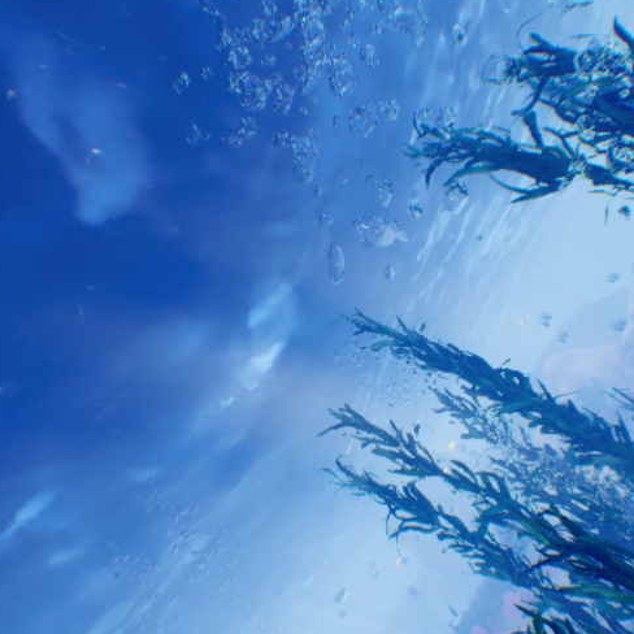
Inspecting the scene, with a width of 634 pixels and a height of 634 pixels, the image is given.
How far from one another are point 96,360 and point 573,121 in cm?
891

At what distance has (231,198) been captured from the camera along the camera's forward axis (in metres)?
9.43

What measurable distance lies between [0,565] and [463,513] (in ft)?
108

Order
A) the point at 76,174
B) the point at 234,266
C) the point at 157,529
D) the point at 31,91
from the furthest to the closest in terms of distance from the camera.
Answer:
the point at 157,529 > the point at 234,266 > the point at 76,174 > the point at 31,91

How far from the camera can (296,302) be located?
43.0ft

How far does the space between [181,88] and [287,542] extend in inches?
919

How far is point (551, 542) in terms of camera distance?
3670mm

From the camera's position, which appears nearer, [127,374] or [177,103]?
[177,103]

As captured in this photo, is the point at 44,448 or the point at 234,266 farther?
the point at 234,266

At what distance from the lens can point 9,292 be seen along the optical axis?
694 cm

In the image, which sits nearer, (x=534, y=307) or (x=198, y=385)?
(x=198, y=385)

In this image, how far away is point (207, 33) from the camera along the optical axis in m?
7.57

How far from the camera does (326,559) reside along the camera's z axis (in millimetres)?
34315

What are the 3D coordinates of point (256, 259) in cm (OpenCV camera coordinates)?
(-146, -139, 1086)

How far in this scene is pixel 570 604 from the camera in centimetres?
540

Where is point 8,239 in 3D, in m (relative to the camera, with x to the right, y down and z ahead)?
(-4.43, -1.07, 6.64)

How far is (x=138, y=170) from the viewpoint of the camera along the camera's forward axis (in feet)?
25.1

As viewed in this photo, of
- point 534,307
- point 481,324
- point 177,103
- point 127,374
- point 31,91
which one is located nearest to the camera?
point 31,91

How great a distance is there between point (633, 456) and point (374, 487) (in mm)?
4173

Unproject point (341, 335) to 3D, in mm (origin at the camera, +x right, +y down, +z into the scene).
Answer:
(1039, 831, 16600)

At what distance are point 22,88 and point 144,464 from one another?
8433 millimetres

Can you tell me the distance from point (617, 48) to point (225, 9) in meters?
36.6

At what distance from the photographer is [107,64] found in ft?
21.9
